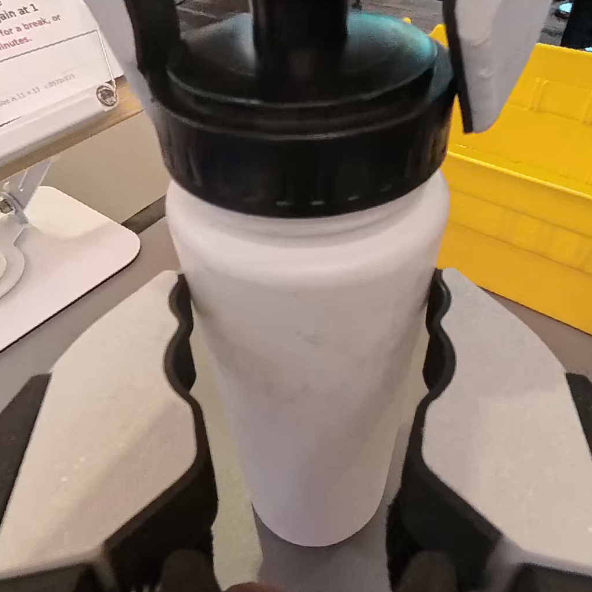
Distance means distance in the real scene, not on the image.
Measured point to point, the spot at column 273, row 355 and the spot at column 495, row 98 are seven centimetres apart.
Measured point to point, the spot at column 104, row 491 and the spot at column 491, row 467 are six centimetres apart.
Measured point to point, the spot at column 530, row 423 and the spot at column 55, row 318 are thirty-four centimetres apart.
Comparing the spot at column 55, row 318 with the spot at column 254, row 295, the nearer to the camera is the spot at column 254, row 295.
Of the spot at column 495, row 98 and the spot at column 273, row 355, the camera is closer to the spot at column 495, row 98.
